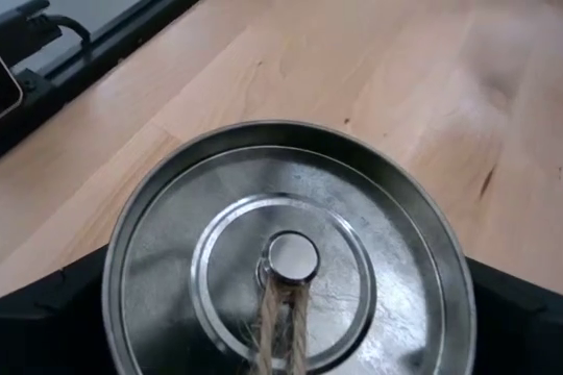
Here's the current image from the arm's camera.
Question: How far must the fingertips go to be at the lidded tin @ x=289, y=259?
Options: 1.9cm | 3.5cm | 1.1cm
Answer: 3.5cm

